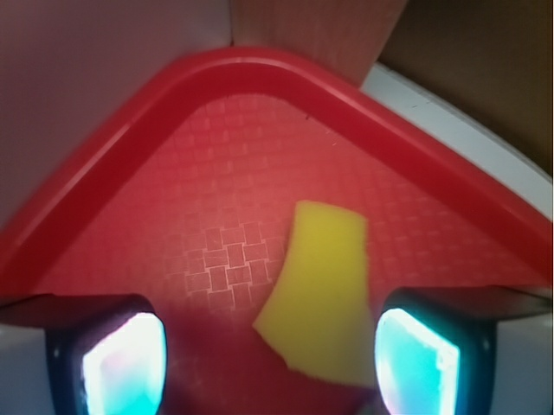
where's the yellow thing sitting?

it's lying on the red tray, inside its raised rim.

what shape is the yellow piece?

it's a rough wedge, narrower at one end and wider at the other, with a curved side.

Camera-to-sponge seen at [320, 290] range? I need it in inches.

3.6 in

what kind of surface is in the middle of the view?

a red tray with a woven texture

